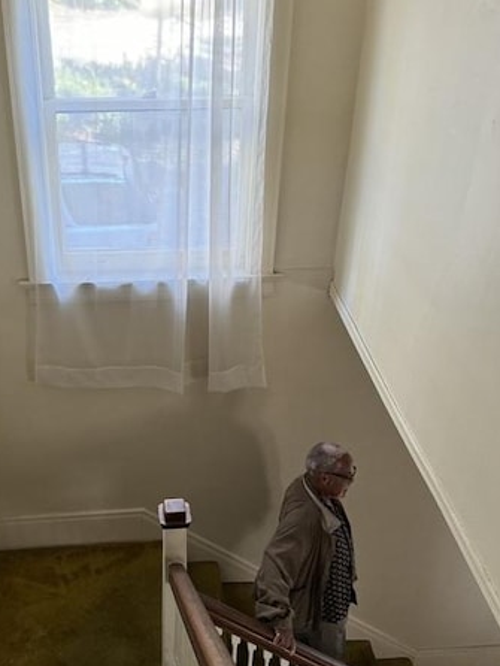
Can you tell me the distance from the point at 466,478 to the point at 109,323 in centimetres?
189

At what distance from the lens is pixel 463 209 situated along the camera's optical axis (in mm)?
2456

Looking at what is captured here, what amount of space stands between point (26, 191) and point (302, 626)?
77.6 inches

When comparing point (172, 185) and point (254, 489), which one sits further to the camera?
point (254, 489)

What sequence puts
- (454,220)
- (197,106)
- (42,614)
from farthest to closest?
(42,614) → (197,106) → (454,220)

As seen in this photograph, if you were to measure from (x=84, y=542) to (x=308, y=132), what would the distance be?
2.33 meters

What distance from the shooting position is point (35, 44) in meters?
3.17

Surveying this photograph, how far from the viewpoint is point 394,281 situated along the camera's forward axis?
304 centimetres

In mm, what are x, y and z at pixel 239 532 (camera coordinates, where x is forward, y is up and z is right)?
(4486, -1038, -55)

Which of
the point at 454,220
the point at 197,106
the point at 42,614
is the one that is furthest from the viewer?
the point at 42,614

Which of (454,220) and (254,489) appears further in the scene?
(254,489)

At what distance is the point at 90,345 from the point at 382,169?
4.85 feet

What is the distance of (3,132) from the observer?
3.34 m

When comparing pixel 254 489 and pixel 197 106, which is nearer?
pixel 197 106

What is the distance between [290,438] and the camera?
168 inches

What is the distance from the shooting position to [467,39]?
245 centimetres

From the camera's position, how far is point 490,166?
7.56 feet

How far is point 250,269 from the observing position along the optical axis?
372 centimetres

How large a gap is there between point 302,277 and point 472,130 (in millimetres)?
1519

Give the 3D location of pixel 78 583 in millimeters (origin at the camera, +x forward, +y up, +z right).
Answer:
(4209, -1242, -851)

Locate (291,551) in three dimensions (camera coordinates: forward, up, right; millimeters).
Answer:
(2949, -746, 141)

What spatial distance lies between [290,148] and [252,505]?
183 centimetres

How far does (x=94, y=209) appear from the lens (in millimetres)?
3529
